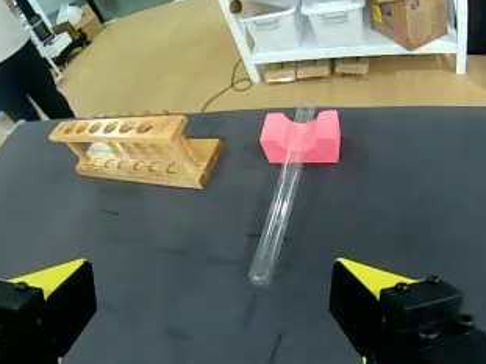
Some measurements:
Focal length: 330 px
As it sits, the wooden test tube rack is 0.089 metres tall.
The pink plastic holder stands 0.043 metres high.
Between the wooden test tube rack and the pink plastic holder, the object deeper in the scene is the wooden test tube rack.
